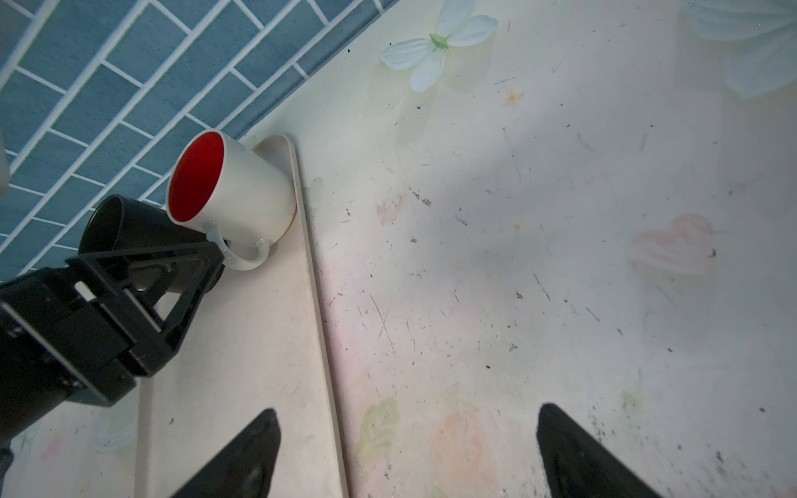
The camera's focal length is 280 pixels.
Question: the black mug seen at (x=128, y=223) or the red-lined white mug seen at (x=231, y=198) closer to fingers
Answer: red-lined white mug

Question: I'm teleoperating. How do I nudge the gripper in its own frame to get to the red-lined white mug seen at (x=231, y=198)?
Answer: left 143 mm, up 26 mm, forward 171 mm

